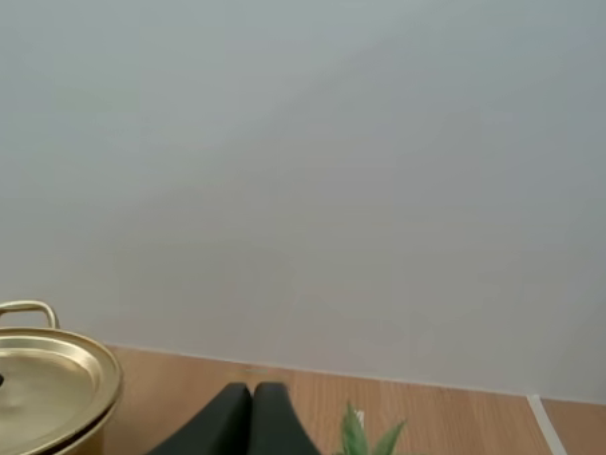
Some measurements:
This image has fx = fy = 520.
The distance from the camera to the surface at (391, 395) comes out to 18.4 inches.
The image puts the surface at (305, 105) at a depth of 17.3 inches.
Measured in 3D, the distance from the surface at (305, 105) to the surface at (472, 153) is 5.7 inches.
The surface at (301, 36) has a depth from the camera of 16.8 inches.
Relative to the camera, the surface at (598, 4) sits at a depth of 15.3 inches.
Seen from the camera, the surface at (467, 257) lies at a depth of 17.8 inches.
